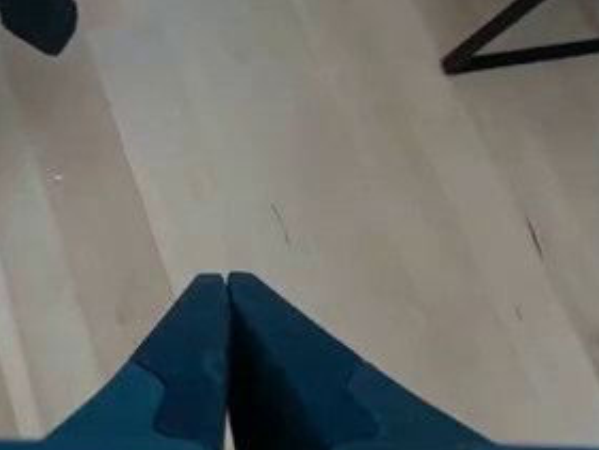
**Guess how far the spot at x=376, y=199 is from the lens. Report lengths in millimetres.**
434 millimetres

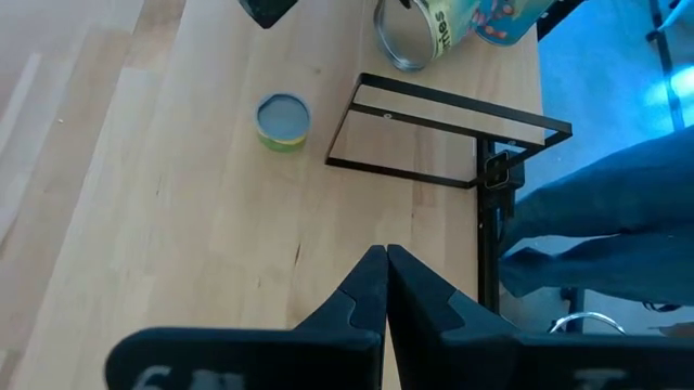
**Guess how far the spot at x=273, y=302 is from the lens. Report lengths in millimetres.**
389 millimetres

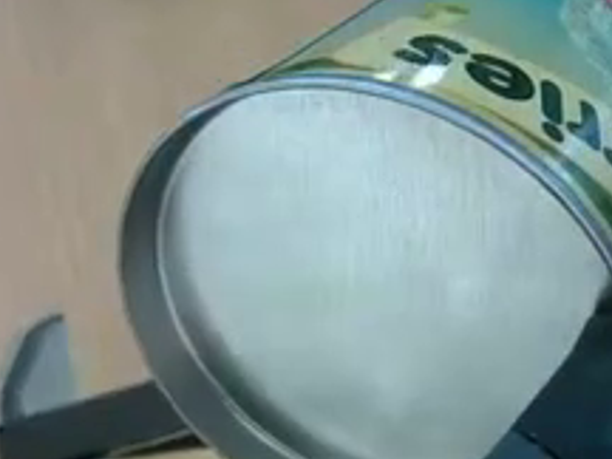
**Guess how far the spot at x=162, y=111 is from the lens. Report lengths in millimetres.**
262 millimetres

